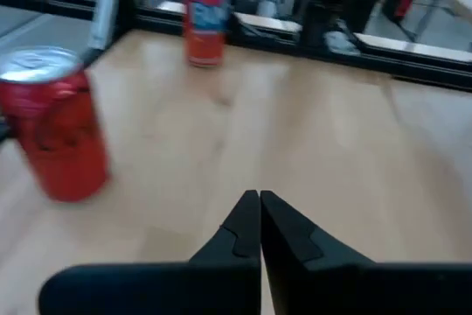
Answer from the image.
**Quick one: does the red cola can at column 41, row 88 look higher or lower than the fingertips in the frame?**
higher

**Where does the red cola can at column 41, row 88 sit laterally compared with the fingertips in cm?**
left 13.5cm

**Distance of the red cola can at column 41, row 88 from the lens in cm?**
18.6cm

